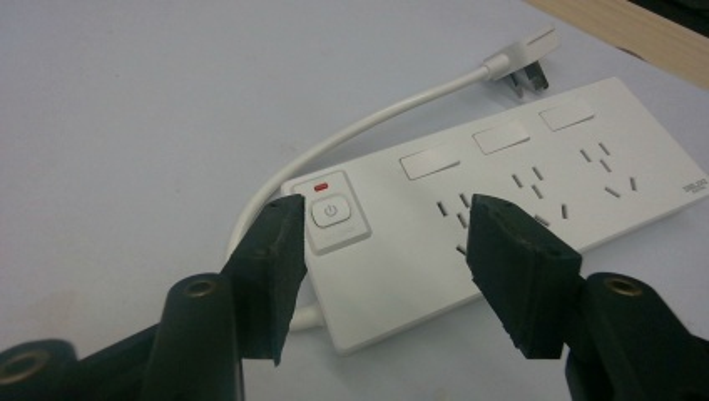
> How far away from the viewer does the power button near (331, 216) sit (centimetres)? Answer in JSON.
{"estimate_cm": 17.1}
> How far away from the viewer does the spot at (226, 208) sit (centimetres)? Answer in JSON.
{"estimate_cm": 20.0}
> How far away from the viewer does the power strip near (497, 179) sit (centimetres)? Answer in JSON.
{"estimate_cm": 18.4}
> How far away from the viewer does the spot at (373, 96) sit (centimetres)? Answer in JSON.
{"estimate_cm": 23.6}
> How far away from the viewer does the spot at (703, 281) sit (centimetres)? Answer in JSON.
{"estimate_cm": 19.3}
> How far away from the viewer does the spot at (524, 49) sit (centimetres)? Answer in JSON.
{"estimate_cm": 21.1}
